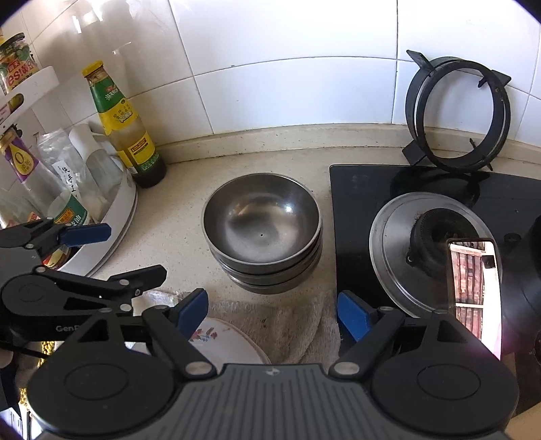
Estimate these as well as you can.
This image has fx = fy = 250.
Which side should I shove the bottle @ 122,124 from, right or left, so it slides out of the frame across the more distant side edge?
left
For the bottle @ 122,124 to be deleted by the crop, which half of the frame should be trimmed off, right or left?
left
